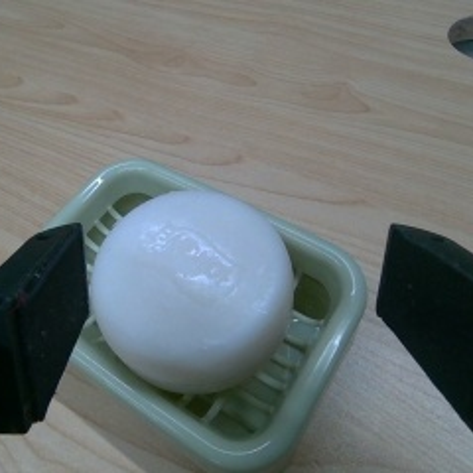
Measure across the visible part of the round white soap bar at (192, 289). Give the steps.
Real span: about 6.5 cm
Endpoints: (192, 192), (192, 391)
Apparent span = 391 - 192 = 199 px
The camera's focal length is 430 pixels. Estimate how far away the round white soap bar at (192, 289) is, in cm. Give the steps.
Distance = focal length * real span / apparent span = 430 * 6.5 / 199 = 14.0 cm
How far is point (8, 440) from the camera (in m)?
0.162
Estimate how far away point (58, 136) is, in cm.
25.4
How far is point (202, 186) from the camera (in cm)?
17.6
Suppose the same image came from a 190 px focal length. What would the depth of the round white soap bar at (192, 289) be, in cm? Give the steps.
Distance = focal length * real span / apparent span = 190 * 6.5 / 199 = 6.2 cm
